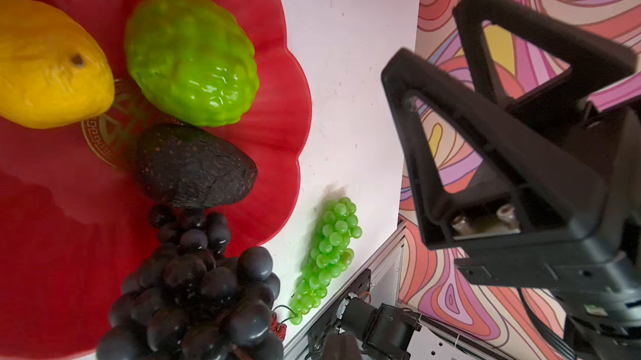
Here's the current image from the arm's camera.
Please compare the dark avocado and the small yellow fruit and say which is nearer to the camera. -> The small yellow fruit.
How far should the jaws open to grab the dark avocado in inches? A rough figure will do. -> 2 inches.
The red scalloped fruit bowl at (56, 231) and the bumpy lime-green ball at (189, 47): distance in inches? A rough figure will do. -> 5 inches.
